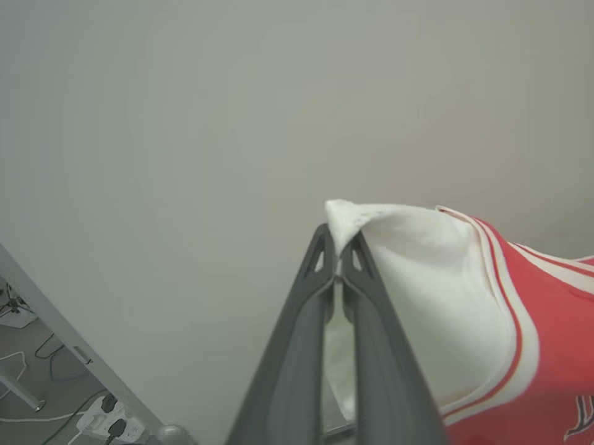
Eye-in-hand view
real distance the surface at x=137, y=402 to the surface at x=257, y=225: 26.1 centimeters
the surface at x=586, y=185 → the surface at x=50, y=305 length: 70.7 centimeters
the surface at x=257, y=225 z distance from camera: 41.3 centimeters
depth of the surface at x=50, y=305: 29.3 centimeters
